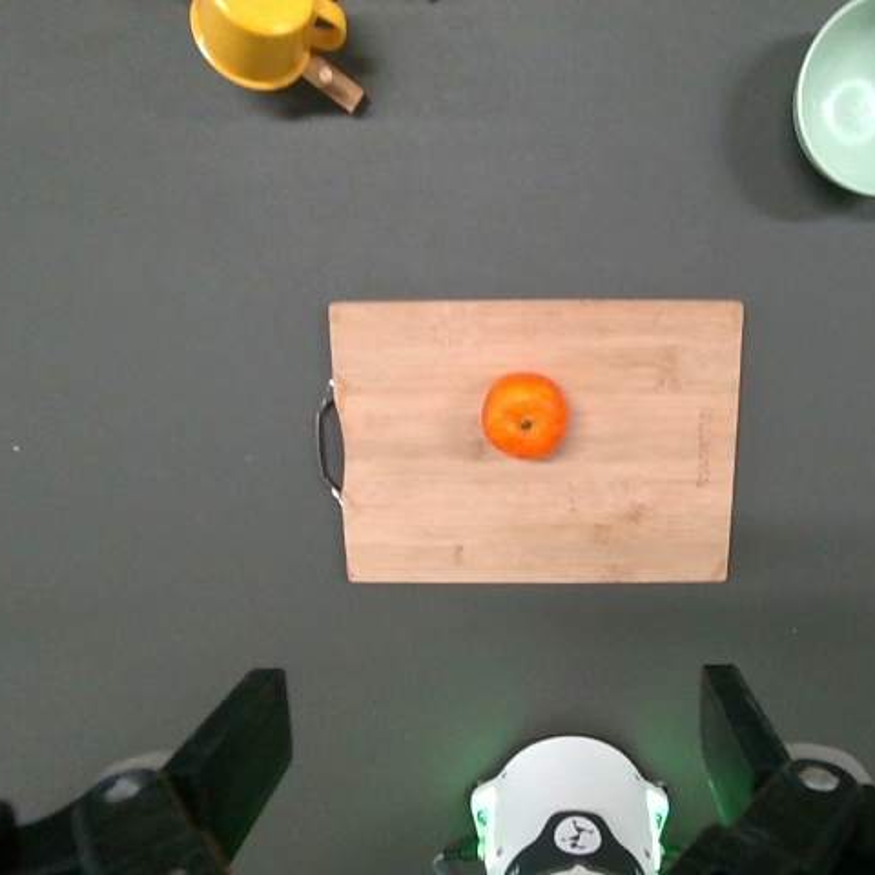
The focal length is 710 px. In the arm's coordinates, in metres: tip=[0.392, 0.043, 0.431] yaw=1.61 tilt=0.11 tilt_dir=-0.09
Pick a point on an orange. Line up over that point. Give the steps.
Orange: pixel (525, 409)
Where the gripper would land: (534, 430)
Gap right in the picture ≈ -0.006 m
Gap up in the picture ≈ 0.015 m
Picture right, in the arm's axes = (cos(yaw), sin(yaw)) = (cos(1.61), sin(1.61)) = (-0.039, 0.999)
Picture up, in the arm's axes = (-sin(yaw), cos(yaw)) = (-0.999, -0.039)
Move = gap right · picture right + gap up · picture up = -0.006 · (-0.039, 0.999) + 0.015 · (-0.999, -0.039) = (-0.015, -0.007) m
Goal = tip + move = (0.392, 0.043) + (-0.015, -0.007) = (0.377, 0.036) m
Distance to move = √((-0.015)² + (-0.007)²) = 0.017 m
Lined up to begin with (within 0.02 m)? 0.017 < 0.02, so yes
